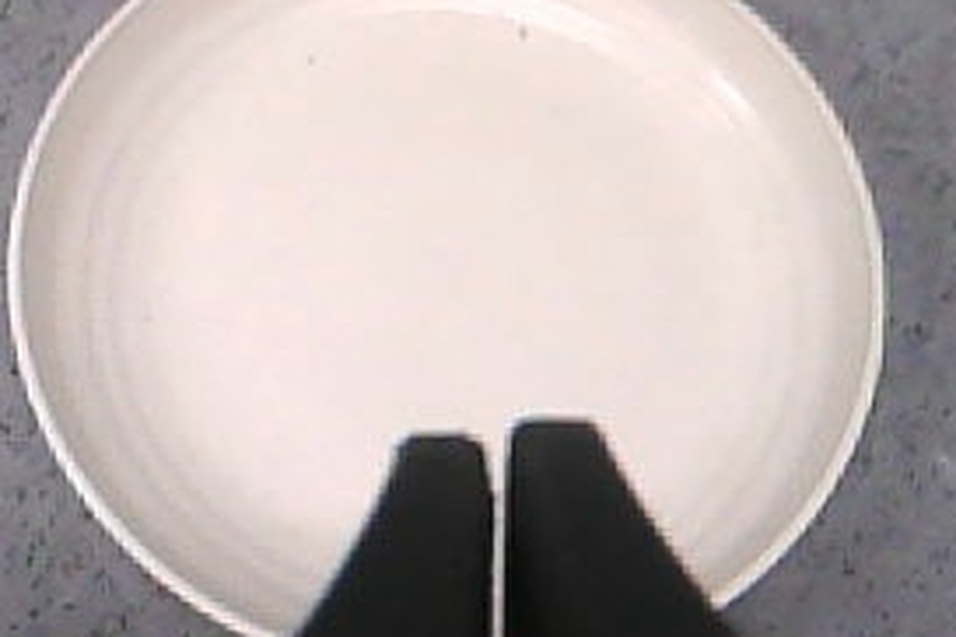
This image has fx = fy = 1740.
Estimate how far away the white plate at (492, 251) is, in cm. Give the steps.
Physical size: about 19.3 cm
Edge pixels: (13, 301), (873, 213)
Size in pixels = sqrt((873 - 13)^2 + (301 - 213)^2) = 864 px
Depth = focal length * physical size / size in pixels = 1740 * 19.3 / 864 = 38.9 cm
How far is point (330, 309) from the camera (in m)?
0.397
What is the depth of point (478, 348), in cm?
39.7
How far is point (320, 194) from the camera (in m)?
0.411
